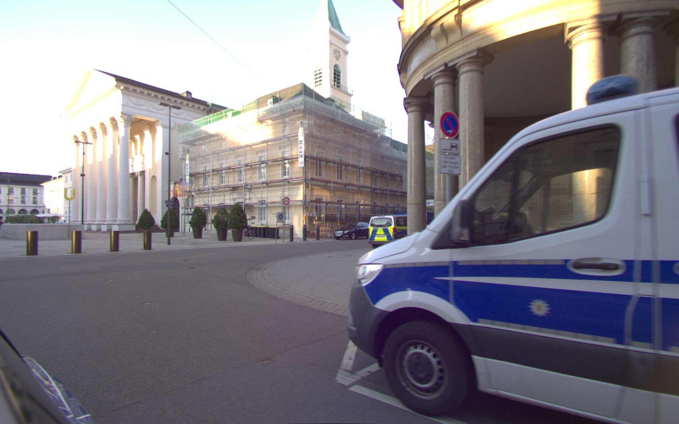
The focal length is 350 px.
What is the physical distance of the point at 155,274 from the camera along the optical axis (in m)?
10.7

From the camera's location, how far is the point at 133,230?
45919mm

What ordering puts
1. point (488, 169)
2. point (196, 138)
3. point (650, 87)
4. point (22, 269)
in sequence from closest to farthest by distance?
point (650, 87) → point (488, 169) → point (22, 269) → point (196, 138)

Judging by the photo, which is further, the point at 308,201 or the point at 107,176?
the point at 107,176

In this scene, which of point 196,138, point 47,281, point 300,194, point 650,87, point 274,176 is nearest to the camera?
point 650,87

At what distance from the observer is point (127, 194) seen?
45796mm

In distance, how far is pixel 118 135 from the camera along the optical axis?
4888 cm

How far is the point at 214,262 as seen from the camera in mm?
13851

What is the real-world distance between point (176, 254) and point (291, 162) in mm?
18243

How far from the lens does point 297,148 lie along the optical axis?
33.1 meters

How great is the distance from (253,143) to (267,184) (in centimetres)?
559

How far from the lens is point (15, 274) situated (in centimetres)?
1010

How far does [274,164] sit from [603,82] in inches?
1318

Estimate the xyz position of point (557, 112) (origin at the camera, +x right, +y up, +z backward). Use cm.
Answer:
(151, 64, -237)

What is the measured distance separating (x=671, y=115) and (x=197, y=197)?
1815 inches

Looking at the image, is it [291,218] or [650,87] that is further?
[291,218]

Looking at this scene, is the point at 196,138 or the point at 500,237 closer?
the point at 500,237

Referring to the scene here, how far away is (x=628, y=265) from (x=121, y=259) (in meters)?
16.2

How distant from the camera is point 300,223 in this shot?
1287 inches

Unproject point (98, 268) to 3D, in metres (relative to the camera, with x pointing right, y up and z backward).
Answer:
(-7.77, -1.85, -11.64)

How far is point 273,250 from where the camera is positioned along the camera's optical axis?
19.7m

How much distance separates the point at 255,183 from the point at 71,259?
2364cm

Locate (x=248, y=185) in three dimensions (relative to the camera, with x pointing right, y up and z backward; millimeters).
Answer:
(-8756, 2491, -36102)
